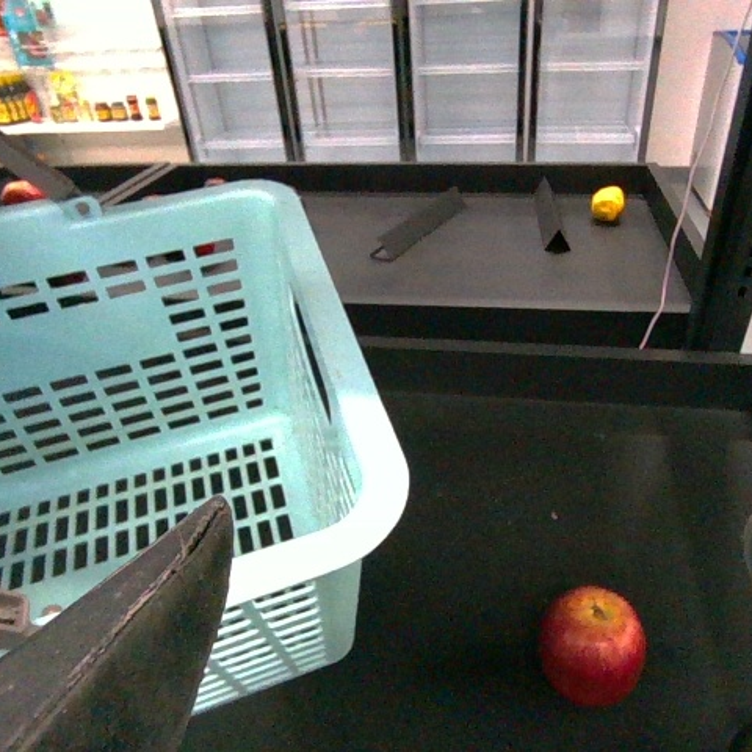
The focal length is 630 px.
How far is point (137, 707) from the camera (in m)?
0.073
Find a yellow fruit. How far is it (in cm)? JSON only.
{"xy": [607, 202], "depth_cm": 128.1}
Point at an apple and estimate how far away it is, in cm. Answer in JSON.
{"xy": [594, 643], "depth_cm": 45.3}
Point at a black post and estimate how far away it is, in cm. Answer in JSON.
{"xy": [749, 173], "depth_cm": 66.6}
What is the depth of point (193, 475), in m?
0.472
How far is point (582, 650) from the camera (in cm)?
45.4
